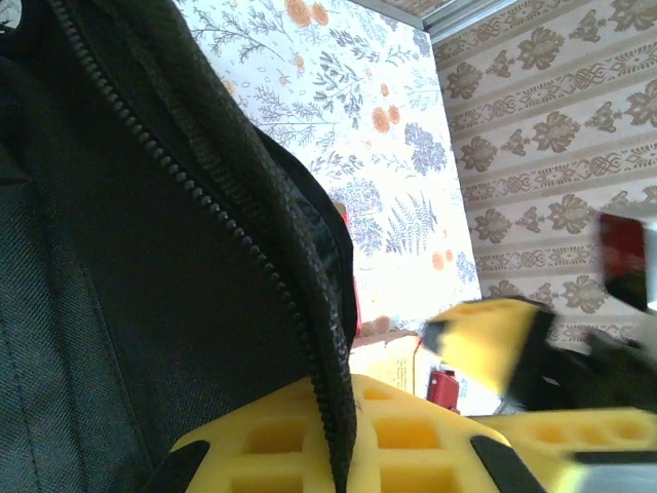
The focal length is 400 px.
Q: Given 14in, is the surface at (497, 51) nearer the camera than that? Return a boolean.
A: false
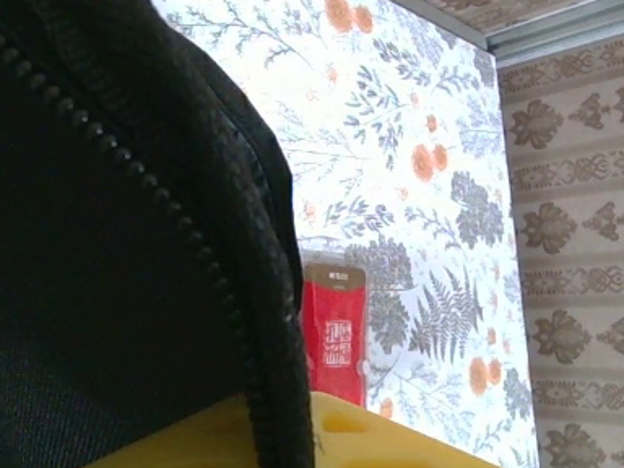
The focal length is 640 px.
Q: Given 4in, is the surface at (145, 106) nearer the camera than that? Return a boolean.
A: true
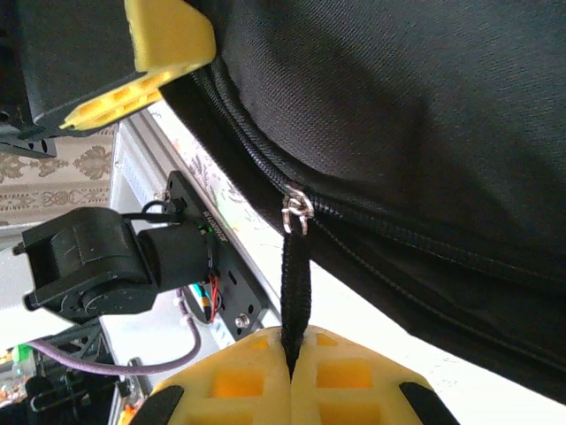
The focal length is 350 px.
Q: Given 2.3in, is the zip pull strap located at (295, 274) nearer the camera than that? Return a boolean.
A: false
